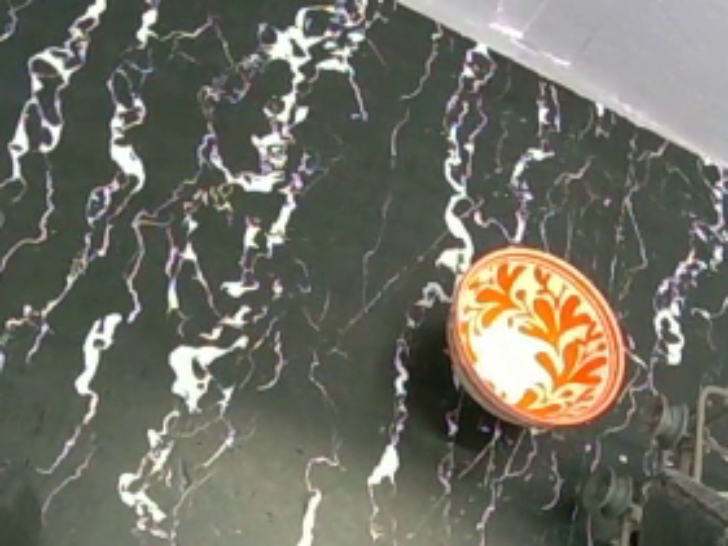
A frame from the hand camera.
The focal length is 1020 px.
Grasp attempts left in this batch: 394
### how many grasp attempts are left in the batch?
394 grasp attempts

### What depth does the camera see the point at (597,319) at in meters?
0.63 m

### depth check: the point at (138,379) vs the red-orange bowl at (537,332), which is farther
the red-orange bowl

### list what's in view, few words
patterned bowl, dark marbled surface, pale grey surface, gripper parts

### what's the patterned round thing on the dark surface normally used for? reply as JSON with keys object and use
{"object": "bowl", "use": "holding or serving food"}

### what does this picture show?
An orange and cream bowl with a leafy pattern sits on a black surface with white marble veining, with part of a gripper at the lower right.

